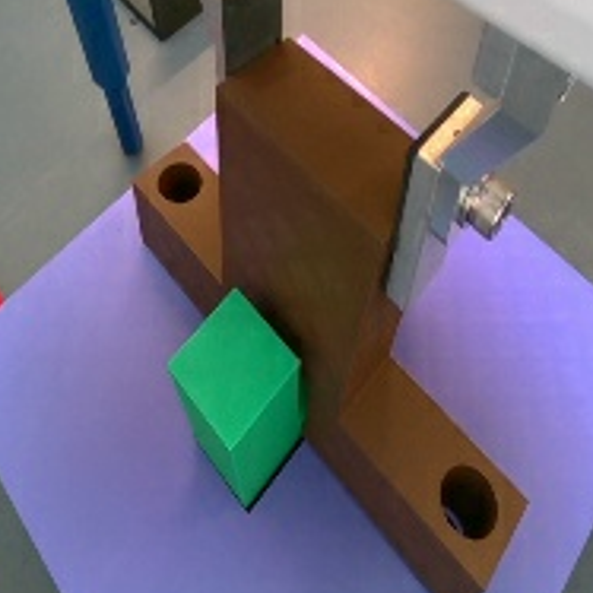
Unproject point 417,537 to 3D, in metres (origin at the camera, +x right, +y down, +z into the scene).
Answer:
(0.043, 0.064, 0.177)

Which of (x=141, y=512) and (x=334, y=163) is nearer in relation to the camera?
(x=334, y=163)

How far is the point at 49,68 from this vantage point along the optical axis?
0.363 m

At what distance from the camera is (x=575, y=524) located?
19.3cm

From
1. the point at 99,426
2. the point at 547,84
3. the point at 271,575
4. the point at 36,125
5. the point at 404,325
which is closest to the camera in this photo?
the point at 547,84

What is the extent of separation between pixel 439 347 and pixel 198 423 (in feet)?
0.364

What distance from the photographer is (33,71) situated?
1.187 feet

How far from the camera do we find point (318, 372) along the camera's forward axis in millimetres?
176

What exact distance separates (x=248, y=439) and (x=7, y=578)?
15.7 centimetres

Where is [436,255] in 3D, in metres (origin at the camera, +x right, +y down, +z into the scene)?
(0.037, -0.008, 0.134)

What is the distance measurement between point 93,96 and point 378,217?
0.970 feet

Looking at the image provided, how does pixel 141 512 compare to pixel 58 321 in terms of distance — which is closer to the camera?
pixel 141 512

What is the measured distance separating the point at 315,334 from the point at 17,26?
0.353 meters

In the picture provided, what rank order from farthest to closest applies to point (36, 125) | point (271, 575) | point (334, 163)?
point (36, 125) > point (271, 575) > point (334, 163)

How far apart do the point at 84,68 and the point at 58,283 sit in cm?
18.7

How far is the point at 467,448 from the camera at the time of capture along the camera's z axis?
0.599ft

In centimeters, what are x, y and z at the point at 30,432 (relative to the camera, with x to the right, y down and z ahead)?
(-11.0, 4.2, 20.3)

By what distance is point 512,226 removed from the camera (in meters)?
0.246

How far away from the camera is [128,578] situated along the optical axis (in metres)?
0.183

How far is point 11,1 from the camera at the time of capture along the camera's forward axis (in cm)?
39.2

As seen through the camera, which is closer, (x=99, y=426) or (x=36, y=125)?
(x=99, y=426)

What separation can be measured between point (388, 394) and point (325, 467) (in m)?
0.035

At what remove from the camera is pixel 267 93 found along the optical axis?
146 millimetres
